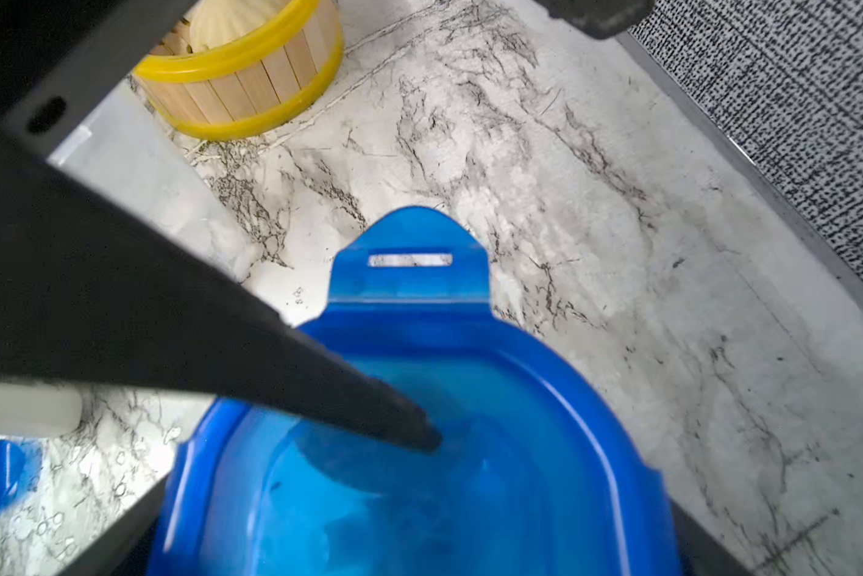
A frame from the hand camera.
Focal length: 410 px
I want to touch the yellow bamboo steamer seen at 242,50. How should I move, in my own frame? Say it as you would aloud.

One hundred two millimetres to the left / seventy-six millimetres up / two hundred nine millimetres forward.

